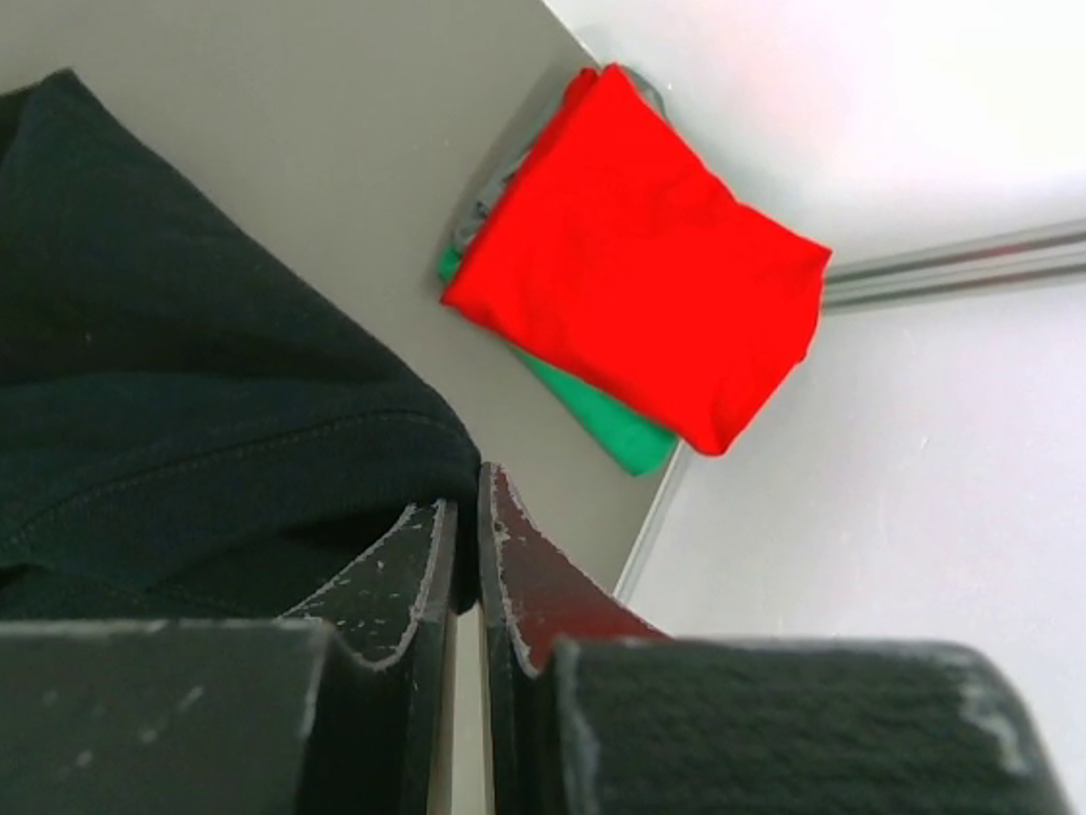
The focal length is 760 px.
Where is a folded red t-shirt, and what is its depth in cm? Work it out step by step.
Position in the image: (635, 272)
Edge pixels: (514, 169), (769, 396)
Size in the image = sqrt((769 - 514)^2 + (396 - 169)^2) = 341 px
Real size ≈ 22.3 cm
Depth = focal length * real size / size in the image = 760 * 22.3 / 341 = 49.7 cm
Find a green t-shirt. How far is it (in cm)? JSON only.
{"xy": [604, 420], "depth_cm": 54.0}
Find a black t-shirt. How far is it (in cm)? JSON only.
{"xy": [101, 348], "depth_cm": 26.3}
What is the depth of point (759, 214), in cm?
53.0
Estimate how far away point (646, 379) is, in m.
0.495
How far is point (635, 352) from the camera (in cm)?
49.1
